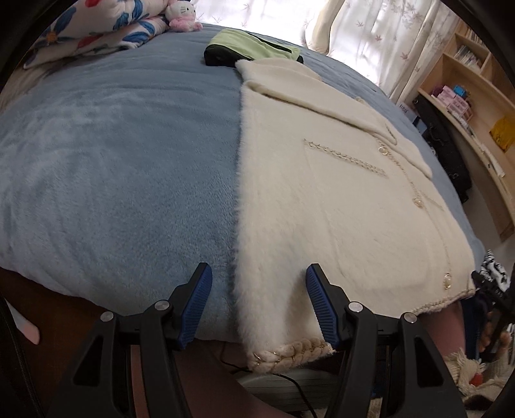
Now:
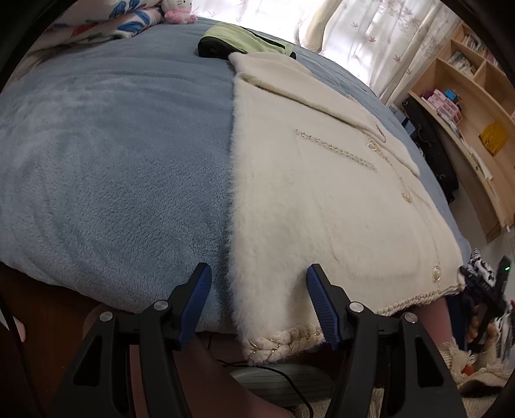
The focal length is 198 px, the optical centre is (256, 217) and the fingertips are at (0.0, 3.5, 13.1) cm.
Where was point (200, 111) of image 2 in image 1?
[207, 124]
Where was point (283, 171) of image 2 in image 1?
[290, 185]
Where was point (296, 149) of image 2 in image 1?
[304, 160]
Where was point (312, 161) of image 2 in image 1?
[320, 172]
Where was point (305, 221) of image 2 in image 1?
[312, 237]
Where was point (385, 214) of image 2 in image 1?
[394, 223]
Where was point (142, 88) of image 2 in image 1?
[150, 102]
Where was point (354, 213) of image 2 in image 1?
[362, 223]
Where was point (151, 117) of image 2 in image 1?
[158, 134]
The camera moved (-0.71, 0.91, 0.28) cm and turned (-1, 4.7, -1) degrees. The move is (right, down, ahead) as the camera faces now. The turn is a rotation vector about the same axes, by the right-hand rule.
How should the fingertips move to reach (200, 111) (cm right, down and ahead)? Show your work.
Same point in image 1: (207, 124)
Lens distortion: too large to triangulate
Estimated depth ~ 18.6 cm
Right of the camera ~ -6.1 cm
Down from the camera ~ -11.5 cm
Offset = (right, down, depth) - fingertips = (-6.1, -11.5, 18.6) - (0.0, 3.5, 13.1) = (-6.1, -15.0, 5.5) cm
Between the fingers? no
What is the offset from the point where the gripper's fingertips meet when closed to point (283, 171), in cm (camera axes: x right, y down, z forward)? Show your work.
Same point in image 1: (290, 185)
Lens distortion: too large to triangulate
Estimated depth ~ 15.8 cm
Right of the camera = (x - centre x) * depth / focal length = (283 - 256) * 15.8 / 198 = 2.2 cm
Down from the camera = (y - centre y) * depth / focal length = (171 - 217) * 15.8 / 198 = -3.7 cm
Offset = (right, down, depth) - fingertips = (2.2, -3.7, 15.8) - (0.0, 3.5, 13.1) = (2.2, -7.2, 2.7) cm
Between the fingers? no
